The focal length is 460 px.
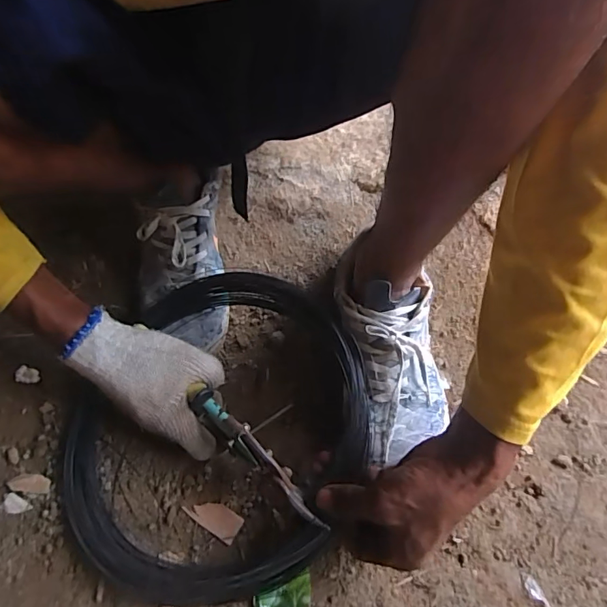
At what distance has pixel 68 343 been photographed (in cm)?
35.4

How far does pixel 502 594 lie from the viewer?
401mm

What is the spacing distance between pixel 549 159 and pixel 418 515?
10.24 inches

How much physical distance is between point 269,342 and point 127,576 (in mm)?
276

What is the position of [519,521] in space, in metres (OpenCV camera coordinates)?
(0.204, 0.208, 0.440)

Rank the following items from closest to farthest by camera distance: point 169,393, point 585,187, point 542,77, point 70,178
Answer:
point 542,77 → point 585,187 → point 70,178 → point 169,393

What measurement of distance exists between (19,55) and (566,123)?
30.7 cm

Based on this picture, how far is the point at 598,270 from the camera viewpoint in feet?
0.944

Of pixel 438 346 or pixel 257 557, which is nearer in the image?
pixel 257 557

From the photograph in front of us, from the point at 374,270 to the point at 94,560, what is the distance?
1.244 ft

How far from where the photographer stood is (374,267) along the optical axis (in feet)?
1.481

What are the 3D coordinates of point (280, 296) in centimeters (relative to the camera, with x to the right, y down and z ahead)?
(-2.7, -0.7, 53.4)

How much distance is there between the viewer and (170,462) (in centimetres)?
46.6

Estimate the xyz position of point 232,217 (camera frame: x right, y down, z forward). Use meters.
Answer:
(-0.096, -0.112, 0.608)

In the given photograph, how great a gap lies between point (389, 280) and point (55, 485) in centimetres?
39.0

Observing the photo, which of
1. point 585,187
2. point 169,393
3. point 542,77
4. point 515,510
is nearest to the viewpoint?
point 542,77

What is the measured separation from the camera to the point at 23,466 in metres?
0.459

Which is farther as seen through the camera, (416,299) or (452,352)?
(452,352)

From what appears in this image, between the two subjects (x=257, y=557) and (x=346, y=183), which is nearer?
(x=257, y=557)

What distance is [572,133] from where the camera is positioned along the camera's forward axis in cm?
29.9

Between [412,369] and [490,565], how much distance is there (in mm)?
188

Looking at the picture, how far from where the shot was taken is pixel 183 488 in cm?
45.0

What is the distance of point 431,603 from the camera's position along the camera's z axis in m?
0.395
